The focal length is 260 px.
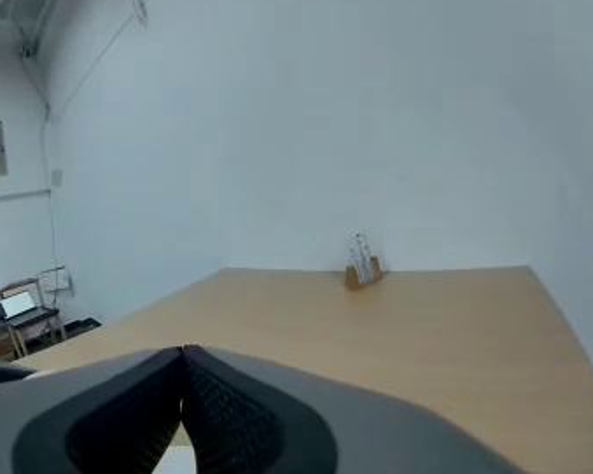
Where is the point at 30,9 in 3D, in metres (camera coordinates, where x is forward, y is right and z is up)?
(0.894, -1.807, 1.814)

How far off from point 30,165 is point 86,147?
2.688ft

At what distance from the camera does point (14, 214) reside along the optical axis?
1287 millimetres

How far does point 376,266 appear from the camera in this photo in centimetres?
72.7

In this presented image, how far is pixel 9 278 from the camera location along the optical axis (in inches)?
49.73

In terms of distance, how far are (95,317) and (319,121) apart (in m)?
2.215

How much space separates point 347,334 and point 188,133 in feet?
2.873

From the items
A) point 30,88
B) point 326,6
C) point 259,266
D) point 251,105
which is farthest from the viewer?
point 30,88

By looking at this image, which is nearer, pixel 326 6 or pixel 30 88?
pixel 326 6

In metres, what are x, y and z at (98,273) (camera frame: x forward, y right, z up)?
(1.516, -1.375, -0.292)

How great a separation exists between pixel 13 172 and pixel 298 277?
231.5cm

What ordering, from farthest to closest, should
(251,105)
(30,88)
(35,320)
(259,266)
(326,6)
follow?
(30,88) → (35,320) → (259,266) → (251,105) → (326,6)

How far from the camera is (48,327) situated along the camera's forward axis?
1.436m

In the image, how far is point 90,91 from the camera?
1117mm

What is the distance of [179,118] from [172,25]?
0.411 m

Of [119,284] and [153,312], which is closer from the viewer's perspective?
[153,312]

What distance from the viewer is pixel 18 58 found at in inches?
44.01

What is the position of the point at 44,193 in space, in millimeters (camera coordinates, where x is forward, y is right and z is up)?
(1501, -2046, 365)

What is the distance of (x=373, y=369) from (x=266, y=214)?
1.953ft

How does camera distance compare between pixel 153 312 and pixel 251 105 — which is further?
pixel 251 105

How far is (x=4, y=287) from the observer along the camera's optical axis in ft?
3.617

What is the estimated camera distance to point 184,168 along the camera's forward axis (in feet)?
3.181

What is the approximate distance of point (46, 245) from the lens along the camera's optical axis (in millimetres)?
1541
